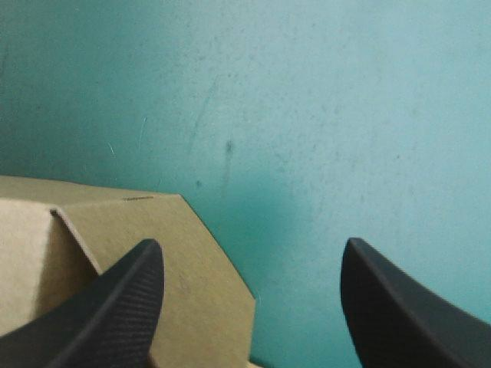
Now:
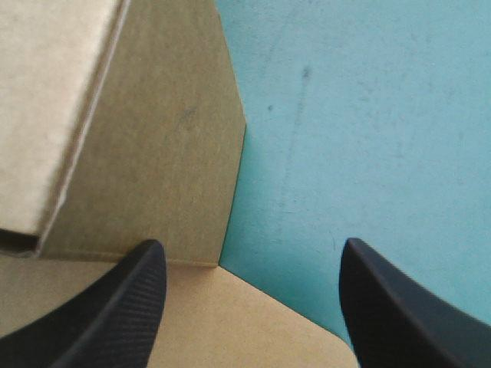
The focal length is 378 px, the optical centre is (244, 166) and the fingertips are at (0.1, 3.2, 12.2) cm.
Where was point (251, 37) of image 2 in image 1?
[176, 114]
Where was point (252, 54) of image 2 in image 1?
[179, 130]
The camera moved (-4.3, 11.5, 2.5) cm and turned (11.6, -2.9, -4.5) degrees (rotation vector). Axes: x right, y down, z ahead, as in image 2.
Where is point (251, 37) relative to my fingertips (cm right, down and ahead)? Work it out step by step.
In image 1: (176, 114)
Lens distortion: small
With the camera's turn undone = (176, 114) rotated by (-11.6, 2.9, 4.5) degrees = (197, 187)
Disparity in y = 187 - 37 = 150 px
Pixels from centre = 187 - 166 = 21 px
Depth = (focal length * move down - pixels from centre * move ahead) / disparity = (378 * 11.5 - 21 * 2.5) / 150 = (4347 - 52.5) / 150 = 4294.5 / 150 = 28.6 cm
Right of the camera = (x - centre x) * depth / focal length = (251 - 244) * 28.6 / 378 = 0.5 cm
Down from the camera = (y - centre y) * depth / focal length = (37 - 166) * 28.6 / 378 = -9.8 cm
Offset = (right, down, depth) - fingertips = (0.5, -9.8, 28.6) - (0.1, 3.2, 12.2) = (0.4, -13.0, 16.4) cm
Between the fingers? no
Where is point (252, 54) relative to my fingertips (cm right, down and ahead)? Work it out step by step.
In image 1: (179, 130)
Lens distortion: small
With the camera's turn undone = (179, 130) rotated by (-11.6, 2.9, 4.5) degrees = (199, 202)
Disparity in y = 202 - 54 = 148 px
Pixels from centre = 202 - 166 = 36 px
Depth = (focal length * move down - pixels from centre * move ahead) / disparity = (378 * 11.5 - 36 * 2.5) / 148 = (4347 - 90) / 148 = 4257 / 148 = 28.8 cm
Right of the camera = (x - centre x) * depth / focal length = (252 - 244) * 28.8 / 378 = 0.6 cm
Down from the camera = (y - centre y) * depth / focal length = (54 - 166) * 28.8 / 378 = -8.5 cm
Offset = (right, down, depth) - fingertips = (0.6, -8.5, 28.8) - (0.1, 3.2, 12.2) = (0.5, -11.7, 16.6) cm
Between the fingers? no
